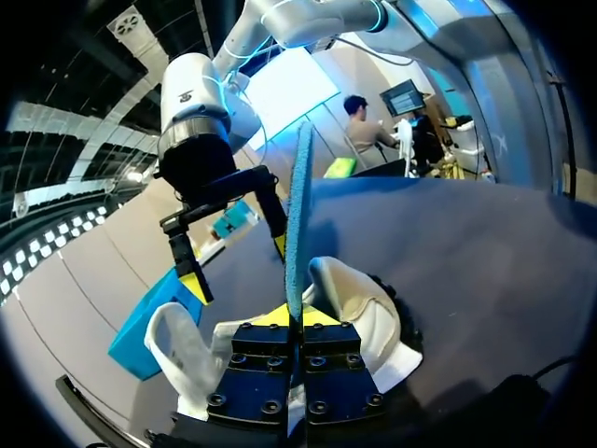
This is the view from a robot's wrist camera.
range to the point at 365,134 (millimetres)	1545
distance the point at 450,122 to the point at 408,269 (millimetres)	1842
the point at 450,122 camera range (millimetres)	1164
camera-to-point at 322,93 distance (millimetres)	1435
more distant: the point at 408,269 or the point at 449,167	point at 449,167
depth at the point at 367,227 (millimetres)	350
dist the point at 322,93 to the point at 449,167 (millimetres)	1523
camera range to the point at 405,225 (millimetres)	282
